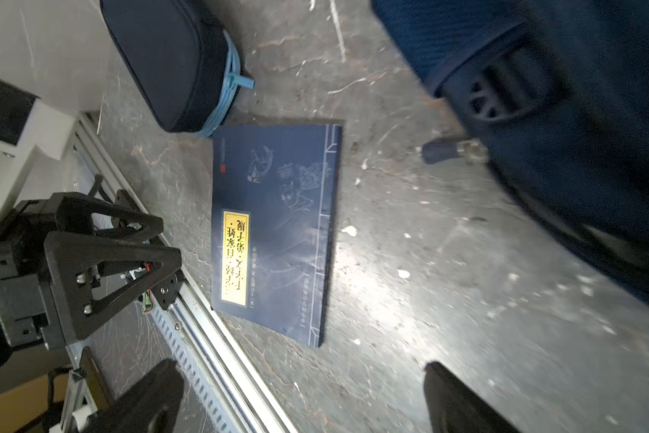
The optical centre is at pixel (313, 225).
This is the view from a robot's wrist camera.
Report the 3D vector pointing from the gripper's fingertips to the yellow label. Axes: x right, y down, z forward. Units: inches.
(-2.9, -0.7, 6.6)

